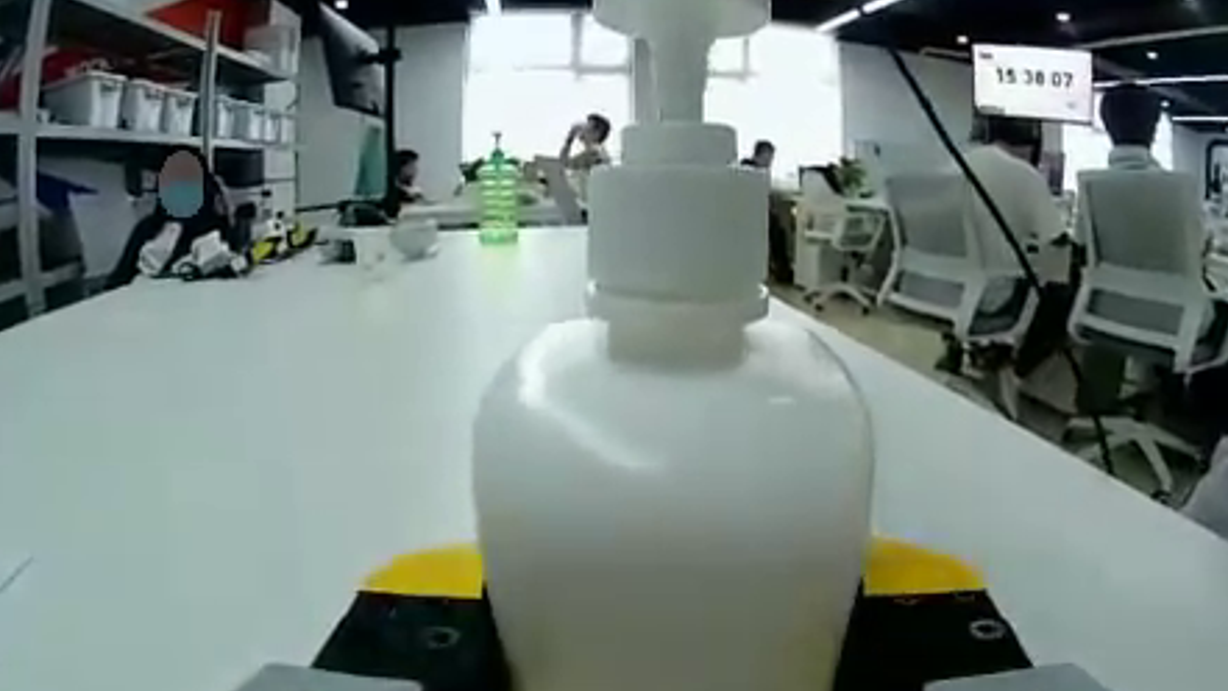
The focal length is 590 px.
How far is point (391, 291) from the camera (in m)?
0.788
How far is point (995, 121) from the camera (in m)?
2.428
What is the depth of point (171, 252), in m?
1.404
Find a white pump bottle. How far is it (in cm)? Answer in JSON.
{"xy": [675, 461], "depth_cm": 7.1}
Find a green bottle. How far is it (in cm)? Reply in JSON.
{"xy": [497, 176], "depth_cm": 141.8}
